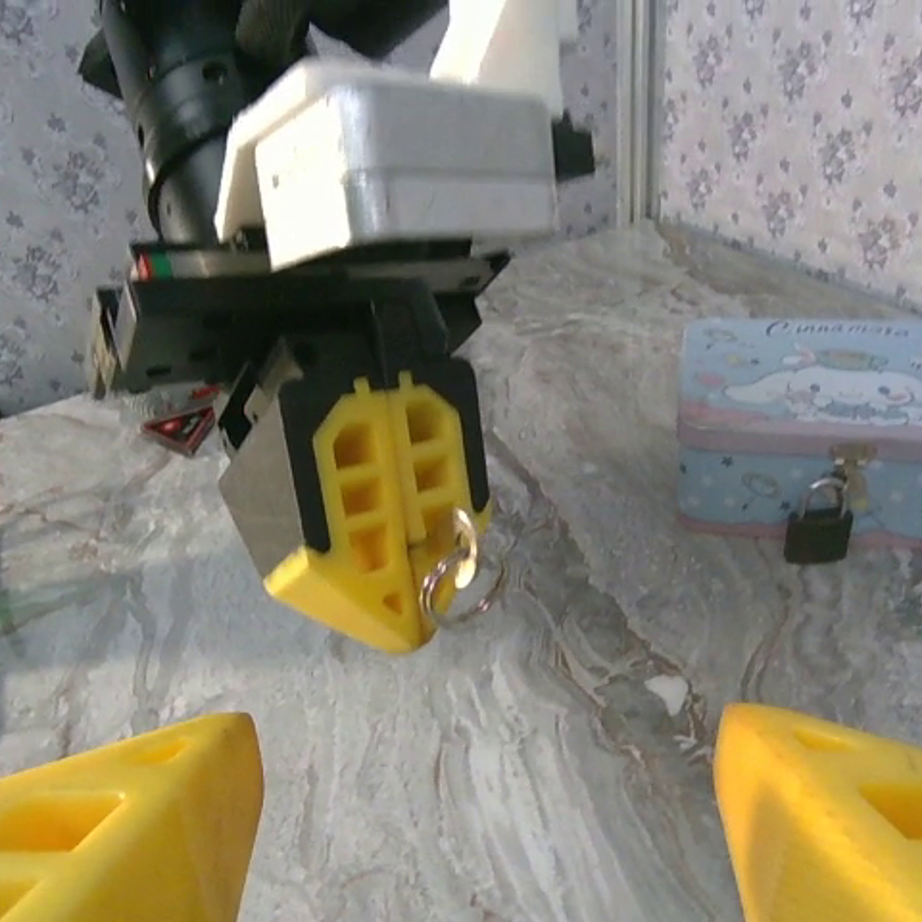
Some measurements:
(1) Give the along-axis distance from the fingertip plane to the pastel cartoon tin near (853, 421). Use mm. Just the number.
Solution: 284
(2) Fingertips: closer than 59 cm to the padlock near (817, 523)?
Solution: yes
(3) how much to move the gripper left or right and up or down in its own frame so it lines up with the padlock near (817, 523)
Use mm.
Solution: right by 176, down by 124
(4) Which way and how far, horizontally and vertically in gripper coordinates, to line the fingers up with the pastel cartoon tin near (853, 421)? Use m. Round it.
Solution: right by 0.19, down by 0.07
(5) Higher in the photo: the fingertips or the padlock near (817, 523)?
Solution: the padlock near (817, 523)
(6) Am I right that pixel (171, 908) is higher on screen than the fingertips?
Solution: no
